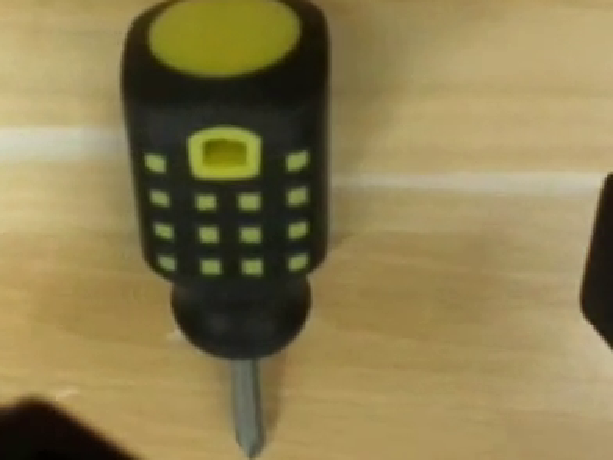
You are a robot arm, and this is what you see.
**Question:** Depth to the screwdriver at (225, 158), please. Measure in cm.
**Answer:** 15.0 cm from the camera.

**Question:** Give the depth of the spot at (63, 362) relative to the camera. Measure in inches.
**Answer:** Its depth is about 8.6 in.

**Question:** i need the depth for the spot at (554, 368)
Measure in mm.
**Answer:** It's 220 mm away.

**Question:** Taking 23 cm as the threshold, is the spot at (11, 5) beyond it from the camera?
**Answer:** no

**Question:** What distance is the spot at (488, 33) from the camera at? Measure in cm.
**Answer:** About 18.3 cm from the camera.

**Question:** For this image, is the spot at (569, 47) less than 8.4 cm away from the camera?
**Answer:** no

